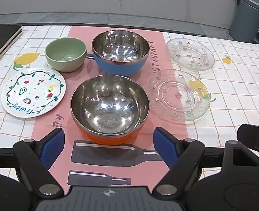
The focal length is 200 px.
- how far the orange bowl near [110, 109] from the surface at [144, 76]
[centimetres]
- approximately 15.1 centimetres
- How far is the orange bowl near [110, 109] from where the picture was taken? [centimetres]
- approximately 35.4 centimetres
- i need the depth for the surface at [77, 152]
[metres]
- approximately 0.328 metres
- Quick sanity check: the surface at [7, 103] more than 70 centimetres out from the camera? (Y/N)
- N
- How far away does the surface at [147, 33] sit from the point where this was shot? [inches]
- approximately 23.5 inches
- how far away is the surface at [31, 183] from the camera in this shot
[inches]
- approximately 2.5 inches
